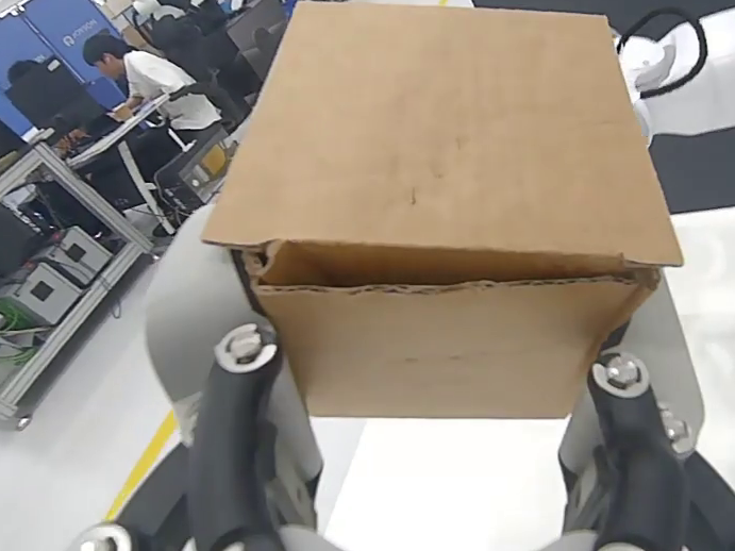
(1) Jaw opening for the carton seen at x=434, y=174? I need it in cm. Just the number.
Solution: 8.4
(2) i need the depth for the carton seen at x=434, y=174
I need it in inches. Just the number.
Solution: 3.9
